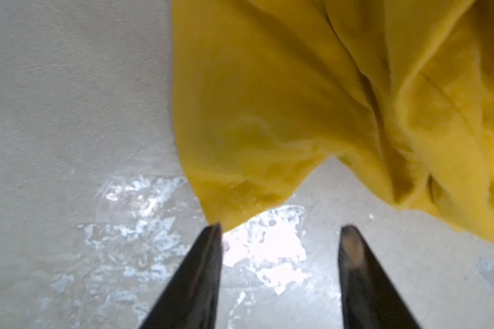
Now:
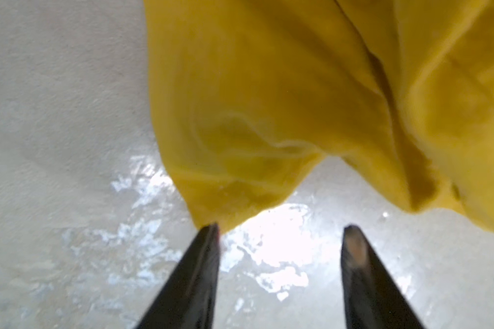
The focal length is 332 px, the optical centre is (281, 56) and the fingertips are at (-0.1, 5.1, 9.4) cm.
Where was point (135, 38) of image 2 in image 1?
[162, 54]
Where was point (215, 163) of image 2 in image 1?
[229, 164]
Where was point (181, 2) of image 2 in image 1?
[208, 26]
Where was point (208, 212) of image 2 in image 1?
[219, 209]
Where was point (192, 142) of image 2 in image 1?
[212, 144]
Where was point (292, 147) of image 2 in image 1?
[297, 149]
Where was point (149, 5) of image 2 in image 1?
[179, 27]
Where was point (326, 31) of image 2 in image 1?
[325, 55]
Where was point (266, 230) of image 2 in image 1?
[267, 228]
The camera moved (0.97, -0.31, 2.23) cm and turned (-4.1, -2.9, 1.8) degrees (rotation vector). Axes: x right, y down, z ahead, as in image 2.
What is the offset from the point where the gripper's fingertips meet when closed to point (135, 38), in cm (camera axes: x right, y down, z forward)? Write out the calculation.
Same point in image 1: (162, 54)
Lens distortion: small
Without the rotation = (162, 54) rotated by (4.1, 2.9, -1.8) degrees = (180, 34)
Shift in x = 180 - 135 = 45 px
Pixels from centre = 180 - 281 = -101 px
Depth = (focal length · move right - pixels from centre · move ahead) / shift = (332 · 0.97 - (-101) · 2.23) / 45 = (322.04 - (-225.23)) / 45 = 547.27 / 45 = 12.2 cm
Right of the camera = (x - centre x) · depth / focal length = (135 - 281) · 12.2 / 332 = -5.4 cm
Down from the camera = (y - centre y) · depth / focal length = (38 - 56) · 12.2 / 332 = -0.7 cm
Offset = (right, down, depth) - fingertips = (-5.4, -0.7, 12.2) - (-0.1, 5.1, 9.4) = (-5.3, -5.8, 2.8) cm
Is that point where the fingertips would close? no
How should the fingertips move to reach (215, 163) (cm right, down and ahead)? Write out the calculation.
Same point in image 1: (229, 164)
Lens distortion: small
Without the rotation = (229, 164) rotated by (4.1, 2.9, -1.8) degrees = (250, 139)
Shift in x = 250 - 215 = 35 px
Pixels from centre = 250 - 281 = -31 px
Depth = (focal length · move right - pixels from centre · move ahead) / shift = (332 · 0.97 - (-31) · 2.23) / 35 = (322.04 - (-69.13)) / 35 = 391.17 / 35 = 11.2 cm
Right of the camera ≈ -2.2 cm
Down from the camera ≈ 3.4 cm
Offset = (right, down, depth) - fingertips = (-2.2, 3.4, 11.2) - (-0.1, 5.1, 9.4) = (-2.1, -1.7, 1.8) cm
Is that point where the fingertips would close? no
